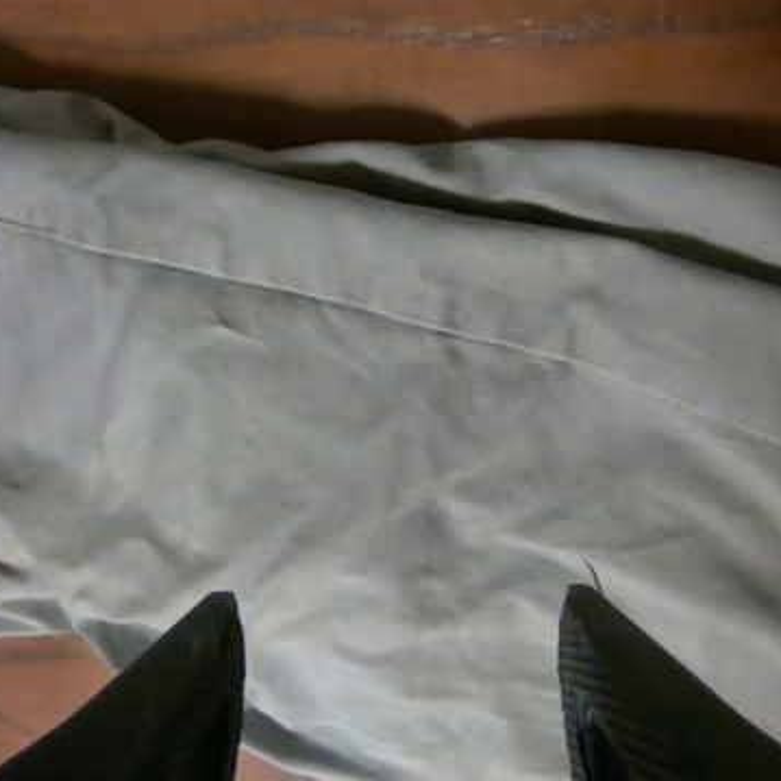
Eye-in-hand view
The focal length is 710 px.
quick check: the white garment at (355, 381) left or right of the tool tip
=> left
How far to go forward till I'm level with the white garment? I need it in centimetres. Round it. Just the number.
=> 11
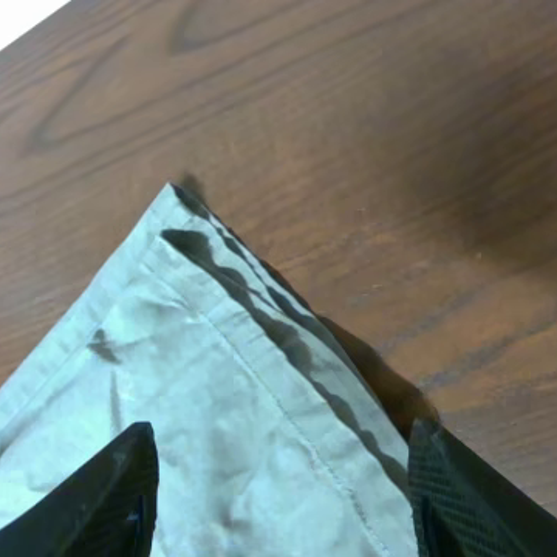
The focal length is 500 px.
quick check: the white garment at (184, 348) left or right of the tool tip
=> left
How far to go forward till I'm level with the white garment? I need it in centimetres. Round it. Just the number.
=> 16
